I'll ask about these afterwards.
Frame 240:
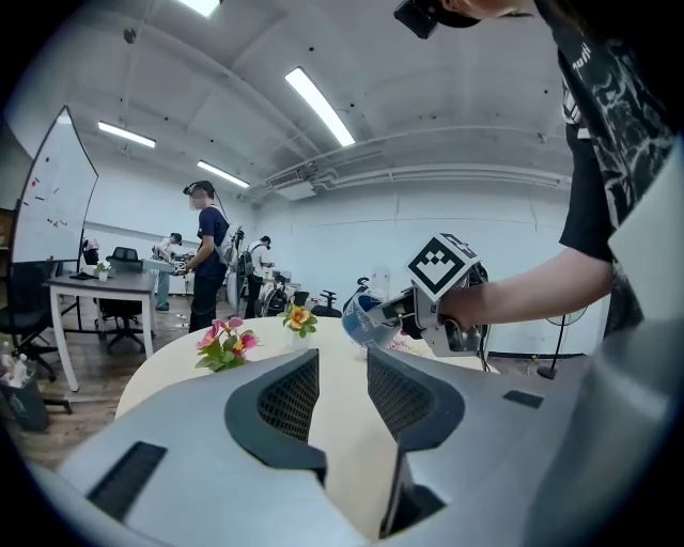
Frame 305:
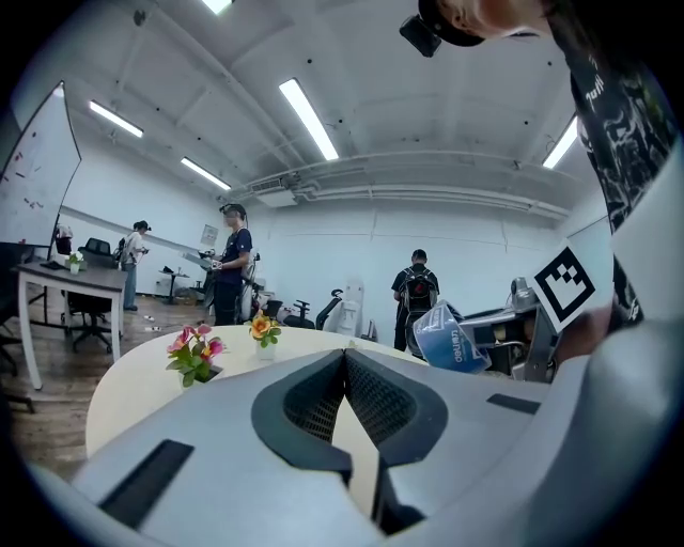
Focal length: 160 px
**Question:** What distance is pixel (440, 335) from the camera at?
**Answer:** About 0.5 ft

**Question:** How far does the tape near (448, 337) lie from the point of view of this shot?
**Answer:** About 0.4 ft

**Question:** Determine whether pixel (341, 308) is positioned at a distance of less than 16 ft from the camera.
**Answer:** Yep

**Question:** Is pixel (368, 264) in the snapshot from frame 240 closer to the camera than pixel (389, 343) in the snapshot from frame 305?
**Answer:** Nope

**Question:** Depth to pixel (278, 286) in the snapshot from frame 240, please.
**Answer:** About 8.0 ft

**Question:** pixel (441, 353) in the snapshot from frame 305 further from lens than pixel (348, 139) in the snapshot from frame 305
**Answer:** Nope

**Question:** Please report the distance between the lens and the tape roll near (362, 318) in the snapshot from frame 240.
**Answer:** About 0.8 ft

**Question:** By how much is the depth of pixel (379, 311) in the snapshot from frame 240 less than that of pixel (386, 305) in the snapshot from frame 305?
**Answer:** 8.5 ft

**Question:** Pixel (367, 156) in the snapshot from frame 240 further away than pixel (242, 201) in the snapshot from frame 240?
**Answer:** Nope

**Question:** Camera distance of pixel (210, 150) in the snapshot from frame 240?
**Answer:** About 8.5 ft

